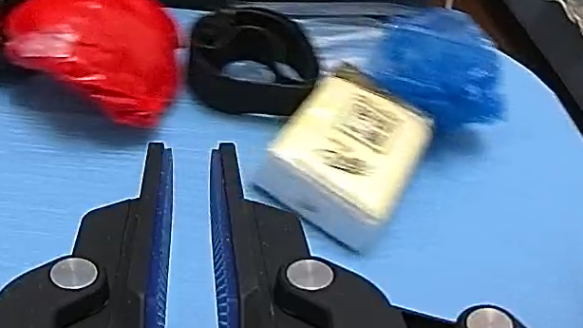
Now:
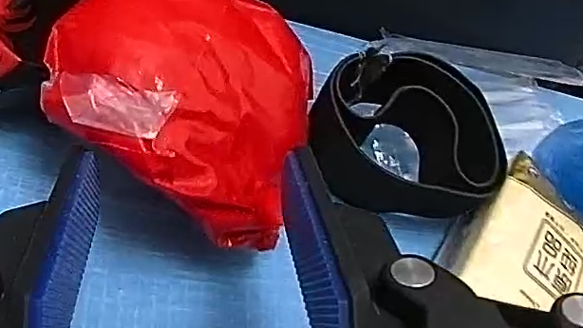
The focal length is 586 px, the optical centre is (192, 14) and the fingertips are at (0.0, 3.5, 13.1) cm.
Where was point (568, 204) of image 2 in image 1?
[384, 90]
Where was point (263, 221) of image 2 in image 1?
[140, 104]
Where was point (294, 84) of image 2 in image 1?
[161, 33]
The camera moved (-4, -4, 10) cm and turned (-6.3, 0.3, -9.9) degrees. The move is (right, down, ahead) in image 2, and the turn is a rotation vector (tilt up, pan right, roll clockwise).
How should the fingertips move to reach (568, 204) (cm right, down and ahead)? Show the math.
Match in image 1: (384, 90)
Lens distortion: too large to triangulate
Depth ~ 15.4 cm
Right of the camera ~ 12.2 cm
Down from the camera ~ 6.2 cm
From the fingertips = (right, down, depth) - fingertips = (12.2, 6.2, 15.4) - (0.0, 3.5, 13.1) = (12.2, 2.7, 2.3) cm
Between the fingers? no
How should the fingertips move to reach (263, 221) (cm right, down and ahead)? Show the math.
Match in image 1: (140, 104)
Lens distortion: small
Corrected for the turn = (140, 104) rotated by (6.3, -0.3, 9.9) degrees = (128, 29)
Parallax in y = 29 - 221 = -192 px
Pixels from centre = 29 - 14 = 15 px
Depth = (focal length * move down - pixels from centre * move ahead) / parallax = (586 * (-4) - 15 * 10) / (-192) = (-2344 - 150) / (-192) = -2494 / (-192) = 13.0 cm
Right of the camera ~ 1.7 cm
Down from the camera ~ 4.8 cm
From the fingertips = (right, down, depth) - fingertips = (1.7, 4.8, 13.0) - (0.0, 3.5, 13.1) = (1.7, 1.3, -0.1) cm
Between the fingers? maybe
